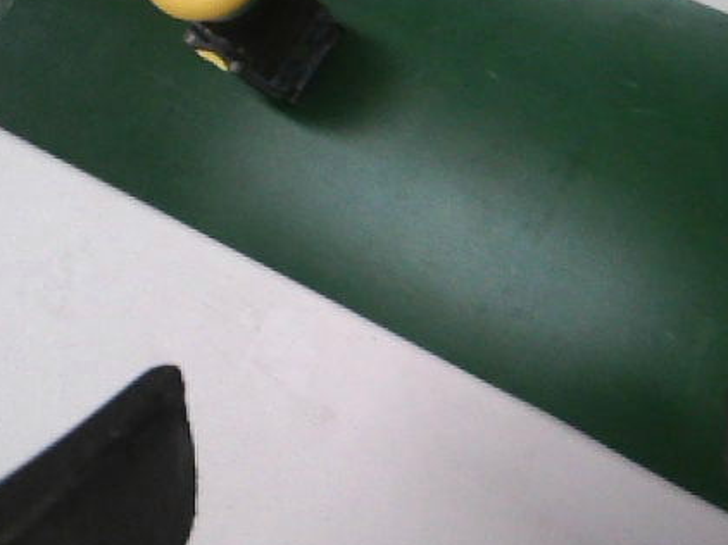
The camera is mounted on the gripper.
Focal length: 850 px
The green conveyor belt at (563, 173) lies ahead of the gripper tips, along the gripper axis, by 17 cm.
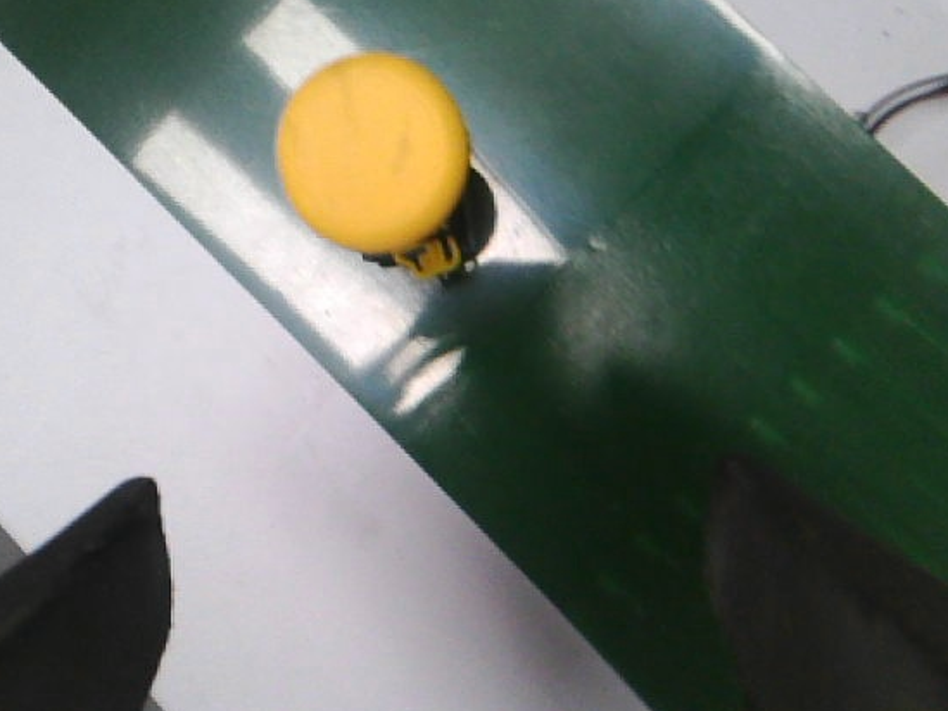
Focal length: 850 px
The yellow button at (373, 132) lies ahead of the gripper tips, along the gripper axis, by 5 cm.
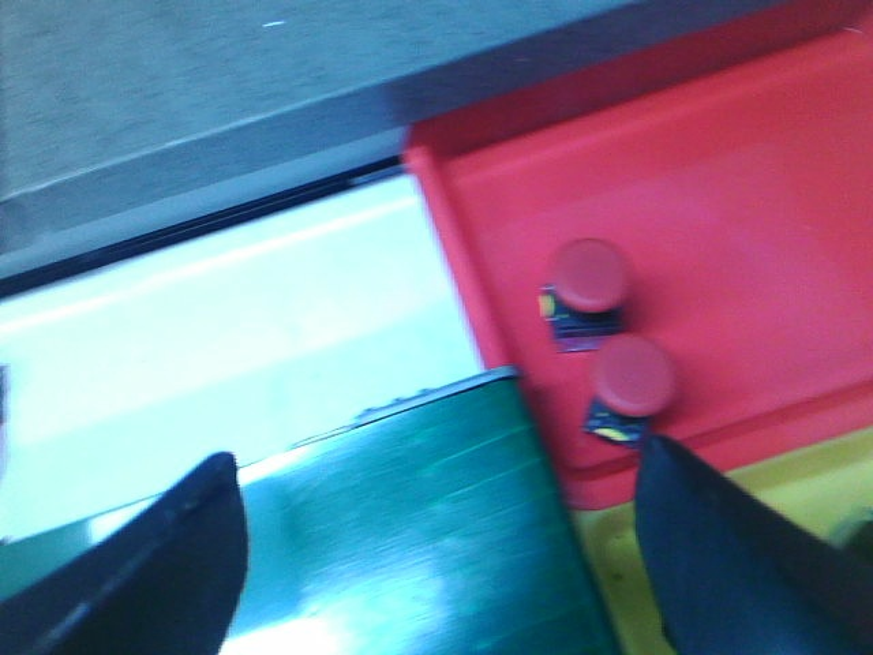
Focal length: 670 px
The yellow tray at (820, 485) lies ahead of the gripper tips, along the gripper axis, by 19 cm.
